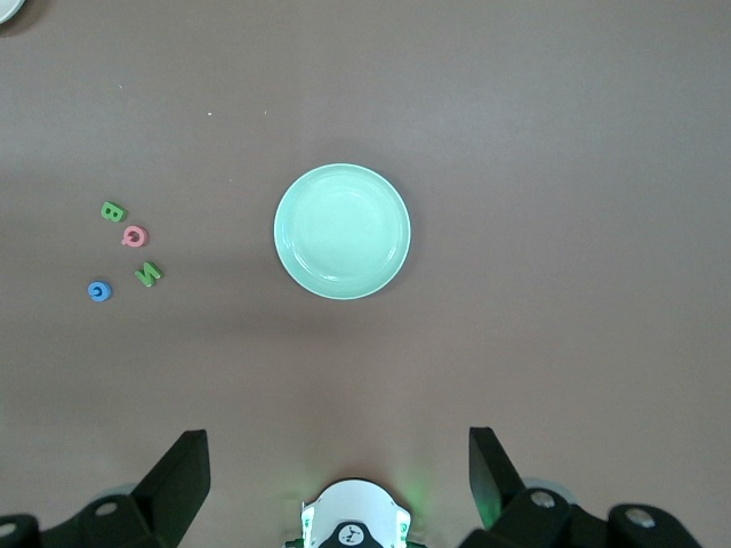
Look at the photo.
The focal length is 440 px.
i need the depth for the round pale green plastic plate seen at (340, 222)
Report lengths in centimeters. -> Roughly 66.0 cm.
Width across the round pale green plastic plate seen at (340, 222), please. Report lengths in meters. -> Roughly 0.196 m.
